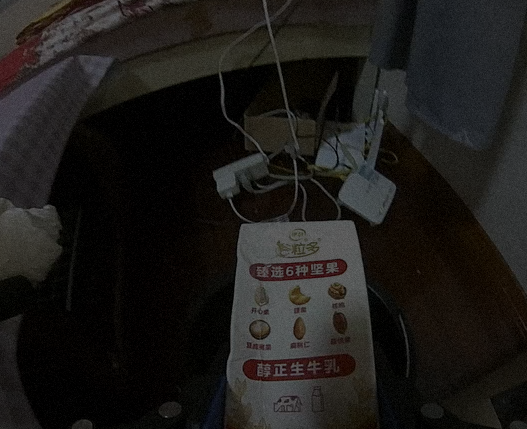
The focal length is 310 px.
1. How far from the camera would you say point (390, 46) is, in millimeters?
Looks like 470 millimeters.
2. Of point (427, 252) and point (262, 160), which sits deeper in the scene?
That would be point (262, 160).
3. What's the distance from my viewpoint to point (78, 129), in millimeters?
Roughly 562 millimeters from the viewpoint.
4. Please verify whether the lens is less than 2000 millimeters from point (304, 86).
Yes
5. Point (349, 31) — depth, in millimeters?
671 millimeters, roughly.
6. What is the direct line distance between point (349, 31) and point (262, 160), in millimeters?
Estimated: 409 millimeters.
